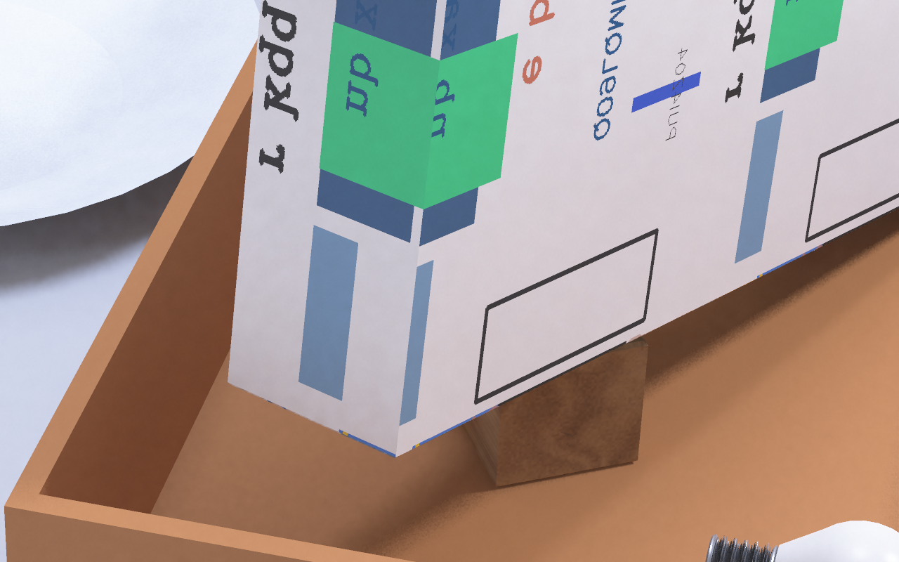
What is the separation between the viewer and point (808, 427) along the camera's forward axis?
0.911m

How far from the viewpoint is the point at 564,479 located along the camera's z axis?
0.888 meters

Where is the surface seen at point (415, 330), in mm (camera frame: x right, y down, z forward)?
(-8, 11, 768)

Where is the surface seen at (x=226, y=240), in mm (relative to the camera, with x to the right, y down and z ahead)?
(-61, -11, 904)

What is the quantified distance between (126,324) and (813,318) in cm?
23.0

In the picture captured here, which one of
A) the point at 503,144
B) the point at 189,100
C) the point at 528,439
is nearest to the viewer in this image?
the point at 503,144

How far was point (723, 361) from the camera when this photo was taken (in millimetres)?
934

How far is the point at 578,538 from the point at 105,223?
0.197 metres

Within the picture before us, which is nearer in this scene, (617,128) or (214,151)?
(617,128)

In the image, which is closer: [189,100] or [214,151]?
[214,151]

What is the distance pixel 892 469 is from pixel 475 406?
15.0cm

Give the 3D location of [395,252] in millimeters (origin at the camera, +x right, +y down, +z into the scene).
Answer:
(-12, -7, 762)

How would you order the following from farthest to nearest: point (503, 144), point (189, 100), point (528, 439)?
1. point (189, 100)
2. point (528, 439)
3. point (503, 144)

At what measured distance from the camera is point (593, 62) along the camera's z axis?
0.793m

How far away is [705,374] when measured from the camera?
0.929 metres

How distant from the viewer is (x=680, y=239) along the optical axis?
0.858 meters

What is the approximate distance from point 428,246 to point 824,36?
0.173 m

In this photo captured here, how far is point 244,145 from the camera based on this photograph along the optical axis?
90.7cm

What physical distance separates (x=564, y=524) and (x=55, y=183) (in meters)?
0.208

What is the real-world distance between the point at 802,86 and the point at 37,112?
0.860 feet

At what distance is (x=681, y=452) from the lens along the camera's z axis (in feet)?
2.952

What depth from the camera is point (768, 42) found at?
2.823ft

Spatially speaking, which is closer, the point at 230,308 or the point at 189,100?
the point at 230,308
